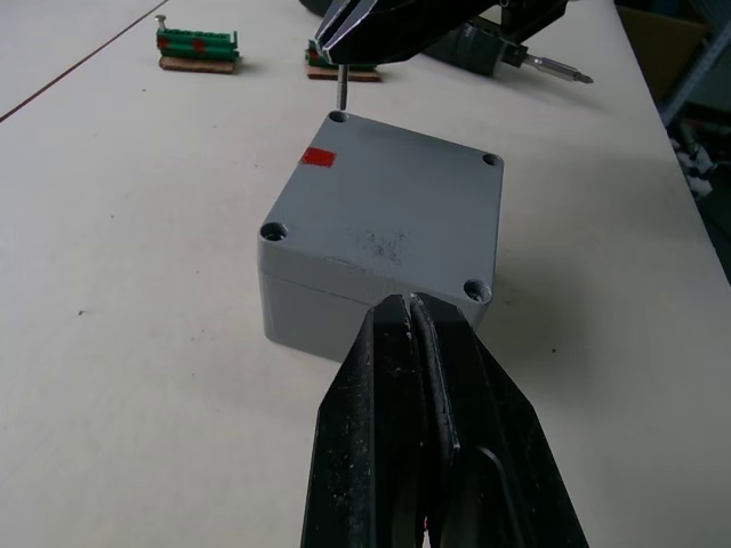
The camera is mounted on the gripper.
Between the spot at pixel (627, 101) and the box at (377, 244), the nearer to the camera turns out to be the box at (377, 244).
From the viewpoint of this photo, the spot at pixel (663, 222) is 253 mm away.
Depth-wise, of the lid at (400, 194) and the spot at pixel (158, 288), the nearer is the lid at (400, 194).
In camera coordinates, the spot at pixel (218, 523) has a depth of 132 mm.
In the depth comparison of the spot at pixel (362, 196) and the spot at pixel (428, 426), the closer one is the spot at pixel (428, 426).
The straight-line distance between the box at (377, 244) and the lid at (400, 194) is 25 mm.
